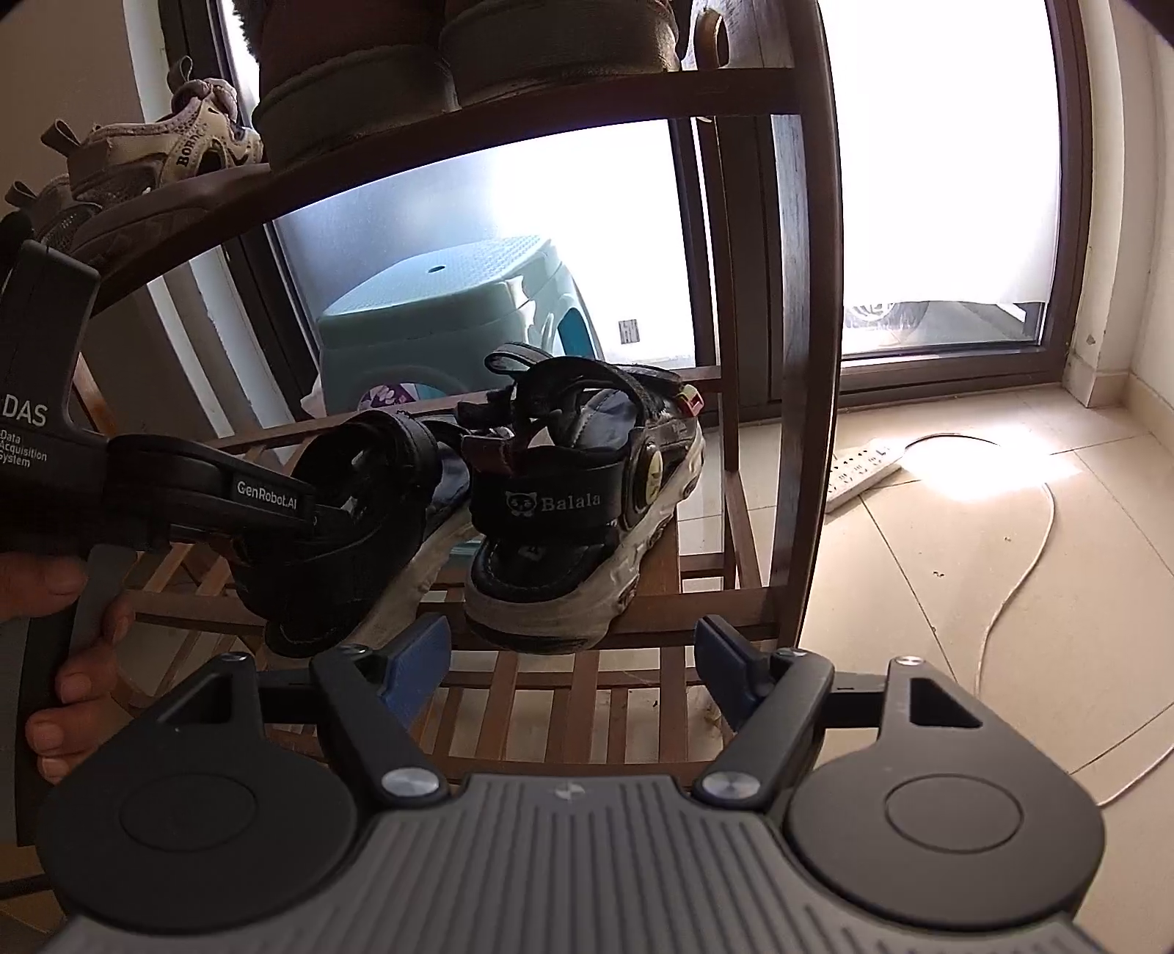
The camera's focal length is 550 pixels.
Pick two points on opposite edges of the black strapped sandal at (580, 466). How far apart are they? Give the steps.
Physical span ≈ 12.4 cm
Endpoints: (580, 357), (580, 649)
Apparent span = 649 - 357 = 292 px
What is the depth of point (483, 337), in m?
0.600
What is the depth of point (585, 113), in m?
0.117
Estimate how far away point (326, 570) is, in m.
0.207
